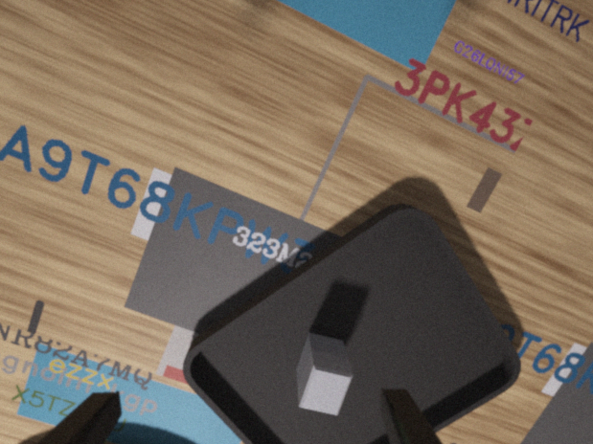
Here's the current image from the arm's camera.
Distance of the tray at pixel 383,329 from the lens?
a. 11.4 cm b. 48.4 cm c. 99.8 cm d. 23.5 cm
d.
Distance of point 532,63 from the lens?
a. 40.4 cm b. 20.2 cm c. 80.5 cm d. 10.1 cm
b.
Distance of the block at pixel 323,374 from the lens?
a. 19.9 cm b. 10.5 cm
a.
Distance of point 83,105 from the lens?
a. 19.7 cm b. 65.2 cm c. 118.8 cm d. 35.8 cm
a.
Distance of point 408,308 from the lens?
a. 9.3 cm b. 23.2 cm c. 36.6 cm d. 14.7 cm
b.
Distance of point 525,388 from the lens?
a. 14.5 cm b. 8.3 cm c. 4.7 cm d. 25.5 cm
d.
What's the camera depth reading for point 314,421?
a. 8.7 cm b. 14.7 cm c. 25.0 cm
c.
